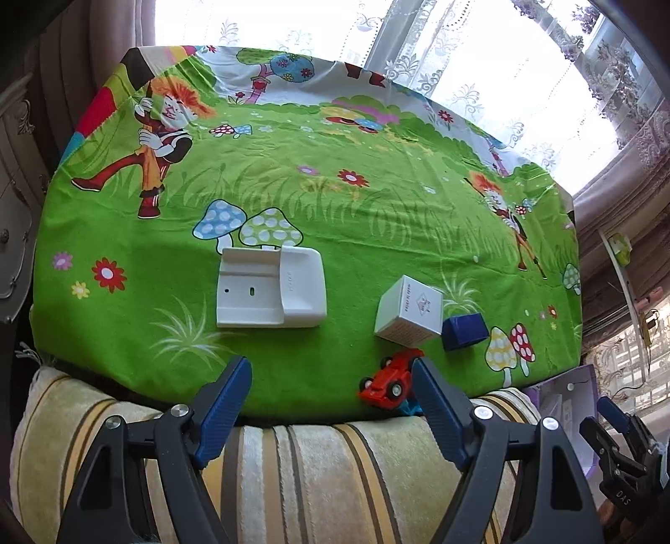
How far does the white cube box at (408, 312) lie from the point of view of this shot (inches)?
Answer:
Approximately 7.2 inches.
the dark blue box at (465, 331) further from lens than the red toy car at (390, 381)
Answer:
yes
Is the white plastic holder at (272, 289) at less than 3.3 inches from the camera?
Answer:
no
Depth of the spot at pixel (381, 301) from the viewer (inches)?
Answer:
The camera is 8.8 inches from the spot at pixel (381, 301).
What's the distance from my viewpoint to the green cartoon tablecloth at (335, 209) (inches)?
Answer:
10.5 inches, roughly.
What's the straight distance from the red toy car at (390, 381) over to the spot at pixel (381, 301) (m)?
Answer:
roughly 0.077 metres
